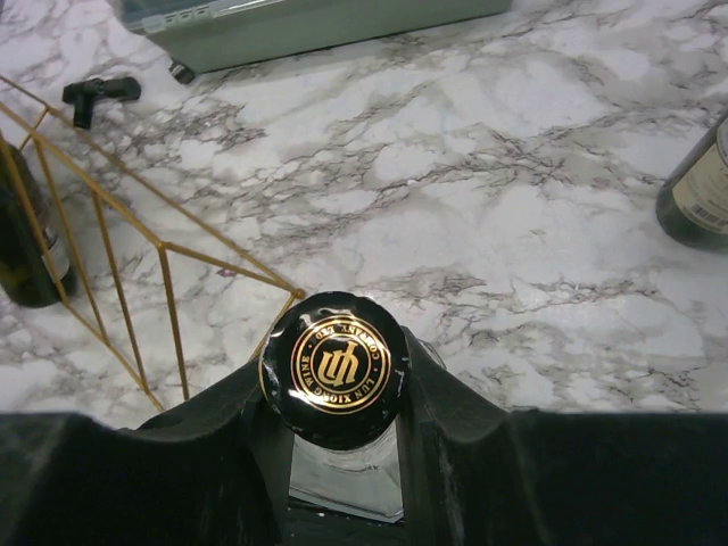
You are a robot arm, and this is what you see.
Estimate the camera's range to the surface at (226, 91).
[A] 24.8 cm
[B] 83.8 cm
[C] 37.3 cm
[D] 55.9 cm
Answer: D
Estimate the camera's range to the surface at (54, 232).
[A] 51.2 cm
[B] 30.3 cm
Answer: A
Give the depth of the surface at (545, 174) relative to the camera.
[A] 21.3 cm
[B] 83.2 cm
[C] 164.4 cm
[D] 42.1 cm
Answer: D
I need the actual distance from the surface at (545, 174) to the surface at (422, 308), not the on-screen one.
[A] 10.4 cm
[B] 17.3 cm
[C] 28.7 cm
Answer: B
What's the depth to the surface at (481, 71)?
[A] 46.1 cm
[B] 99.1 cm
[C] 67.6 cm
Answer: A
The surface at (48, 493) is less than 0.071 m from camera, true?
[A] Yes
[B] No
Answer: A
